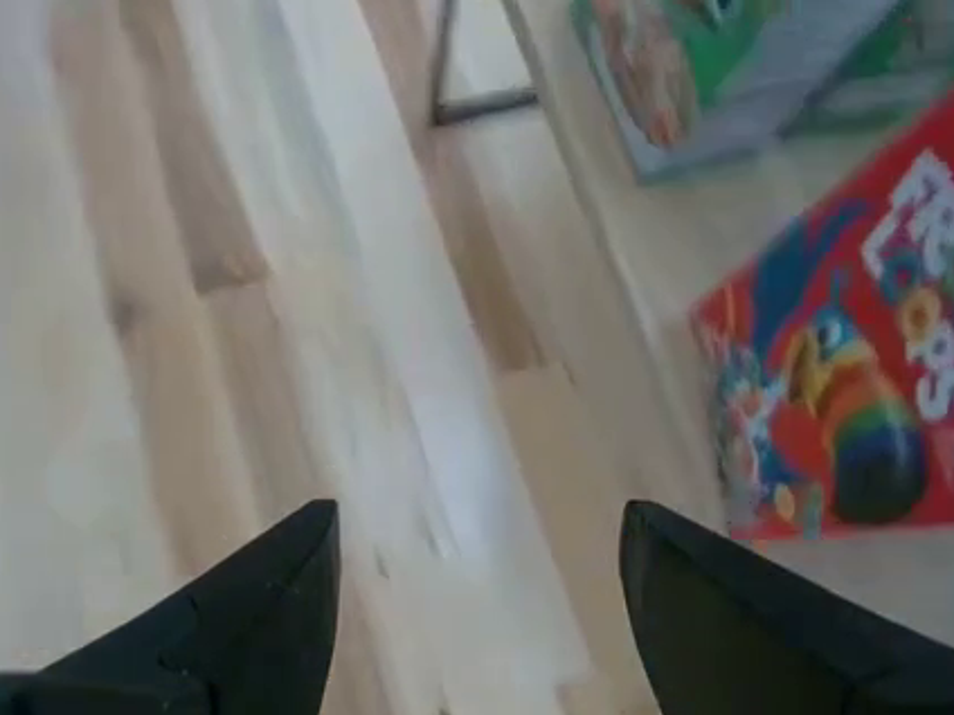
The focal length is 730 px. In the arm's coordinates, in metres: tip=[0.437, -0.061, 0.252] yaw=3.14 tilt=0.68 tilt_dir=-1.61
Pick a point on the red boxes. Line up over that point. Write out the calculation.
Red boxes: at (914, 385)
Spot straight below the gripper: (421, 616)
Gap right in the picture ≈ 0.086 m
Gap up in the picture ≈ 0.031 m
Picture right, in the arm's axes = (cos(yaw), sin(yaw)) = (cos(3.14), sin(3.14)) = (-1.000, 0.002)
Picture up, in the arm's axes = (-sin(yaw), cos(yaw)) = (-0.002, -1.000)
Move = gap right · picture right + gap up · picture up = 0.086 · (-1.000, 0.002) + 0.031 · (-0.002, -1.000) = (-0.086, -0.031) m
Target = tip + move = (0.437, -0.061) + (-0.086, -0.031) = (0.351, -0.092) m
Distance to move = √((-0.086)² + (-0.031)²) = 0.091 m
Lined up already (within 0.02 m)? 0.091 ≥ 0.02, so no
